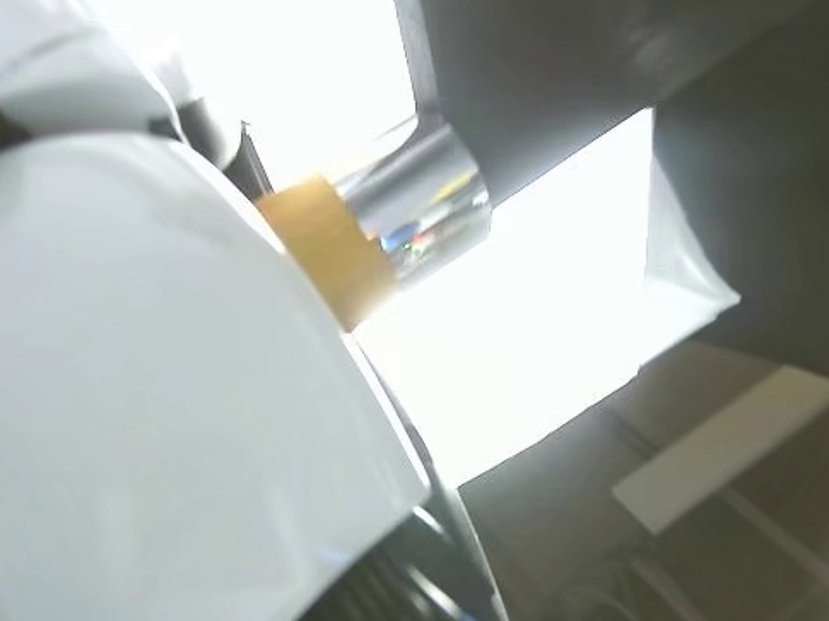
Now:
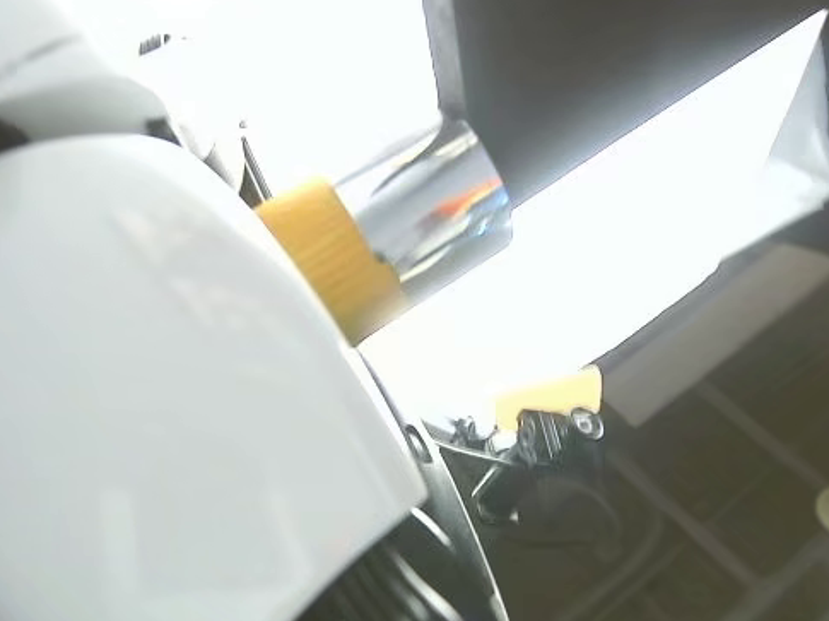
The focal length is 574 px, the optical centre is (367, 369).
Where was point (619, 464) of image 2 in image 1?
[648, 577]
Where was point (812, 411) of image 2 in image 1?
out of view
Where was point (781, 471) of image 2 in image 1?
[823, 589]
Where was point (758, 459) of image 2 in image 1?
[795, 575]
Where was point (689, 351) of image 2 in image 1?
[712, 460]
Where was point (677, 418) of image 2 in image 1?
[704, 529]
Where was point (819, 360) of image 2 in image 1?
out of view
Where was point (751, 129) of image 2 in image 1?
[618, 258]
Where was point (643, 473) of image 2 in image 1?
[671, 586]
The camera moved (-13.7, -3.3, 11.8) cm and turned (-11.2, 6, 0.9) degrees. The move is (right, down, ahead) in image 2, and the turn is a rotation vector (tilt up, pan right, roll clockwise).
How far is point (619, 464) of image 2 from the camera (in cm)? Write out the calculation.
In image 1: (648, 577)
Lens distortion: small
Without the rotation = (648, 577) rotated by (11.2, -6, -0.9) degrees = (568, 447)
Disparity in x = 568 − 619 = -51 px
Pixels from centre = 568 − 367 = 201 px
Depth = (focal length × move right − pixels from centre × move ahead) ÷ disparity = (574 × (-13.7) − 201 × 11.8) ÷ (-51) = (-7863.8 − 2371.8) ÷ (-51) = -10235.6 ÷ (-51) = 200.7 cm
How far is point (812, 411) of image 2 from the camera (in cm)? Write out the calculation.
In image 1: out of view, so can't triangulate
Depth by eye ≈ 184.3 cm
